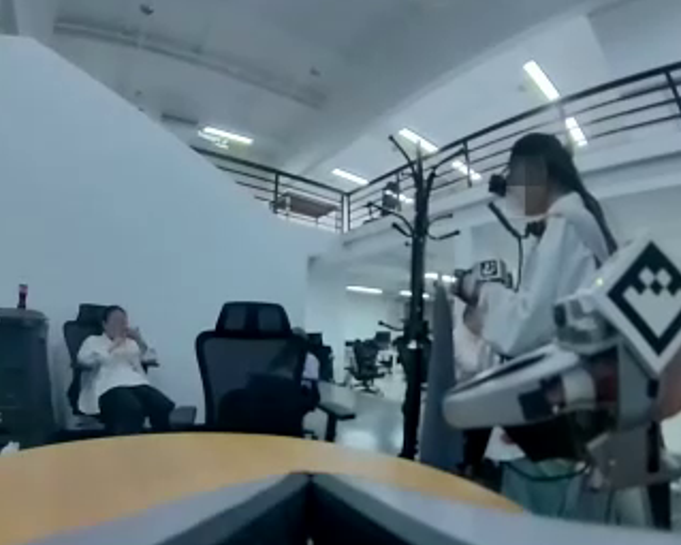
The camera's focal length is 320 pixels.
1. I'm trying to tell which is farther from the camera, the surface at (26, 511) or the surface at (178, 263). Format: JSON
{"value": "surface at (178, 263)"}
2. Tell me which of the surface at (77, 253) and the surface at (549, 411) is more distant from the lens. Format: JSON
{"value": "surface at (77, 253)"}
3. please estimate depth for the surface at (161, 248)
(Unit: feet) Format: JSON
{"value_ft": 7.9}
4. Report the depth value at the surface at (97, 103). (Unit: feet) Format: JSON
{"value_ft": 7.0}
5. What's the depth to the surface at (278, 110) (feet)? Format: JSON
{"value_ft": 19.3}
